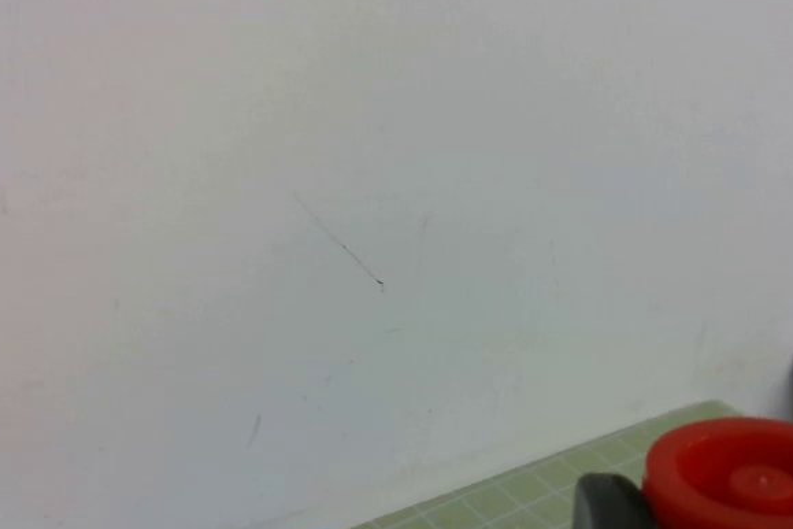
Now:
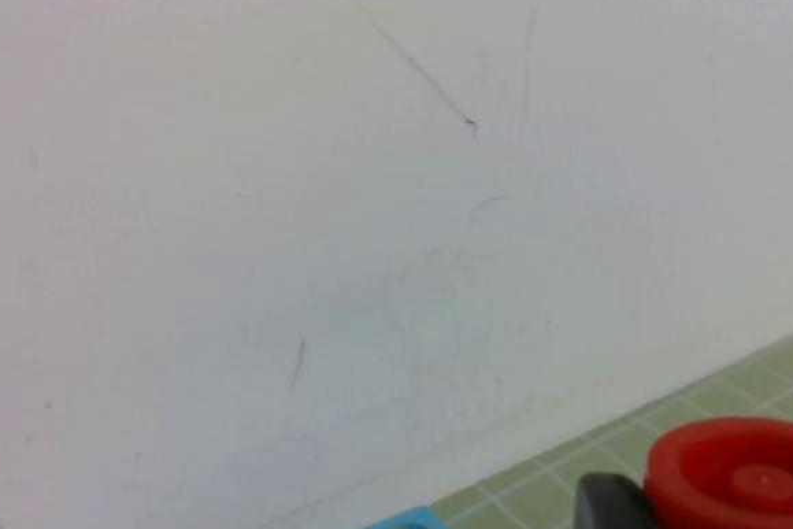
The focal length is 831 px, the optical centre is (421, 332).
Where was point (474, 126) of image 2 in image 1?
[382, 285]
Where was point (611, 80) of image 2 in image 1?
[477, 257]
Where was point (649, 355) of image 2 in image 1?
[506, 437]
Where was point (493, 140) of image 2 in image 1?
[395, 293]
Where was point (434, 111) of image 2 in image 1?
[356, 276]
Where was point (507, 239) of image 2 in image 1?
[402, 354]
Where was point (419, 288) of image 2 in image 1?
[339, 384]
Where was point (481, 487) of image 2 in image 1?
[374, 523]
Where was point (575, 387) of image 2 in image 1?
[449, 456]
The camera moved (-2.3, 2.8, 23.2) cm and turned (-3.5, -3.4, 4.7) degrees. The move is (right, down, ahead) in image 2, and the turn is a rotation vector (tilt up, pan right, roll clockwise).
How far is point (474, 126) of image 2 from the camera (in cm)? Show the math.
Same point in image 1: (382, 285)
Lens distortion: small
With the camera's turn undone = (382, 285) rotated by (3.5, 3.4, -4.7) degrees = (425, 235)
Shift in y = 235 − 126 = 109 px
Pixels from centre = 235 − 332 = -97 px
Depth = (focal length × move down − pixels from centre × move ahead) ÷ shift = (831 × 2.8 − (-97) × 23.2) ÷ 109 = (2326.8 − (-2250.4)) ÷ 109 = 4577.2 ÷ 109 = 42.0 cm
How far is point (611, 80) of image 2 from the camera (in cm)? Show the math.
Same point in image 1: (477, 257)
Lens distortion: small
With the camera's turn undone = (477, 257) rotated by (3.5, 3.4, -4.7) degrees = (519, 199)
Shift in y = 199 − 80 = 119 px
Pixels from centre = 199 − 332 = -133 px
Depth = (focal length × move down − pixels from centre × move ahead) ÷ shift = (831 × 2.8 − (-133) × 23.2) ÷ 119 = (2326.8 − (-3085.6)) ÷ 119 = 5412.4 ÷ 119 = 45.5 cm
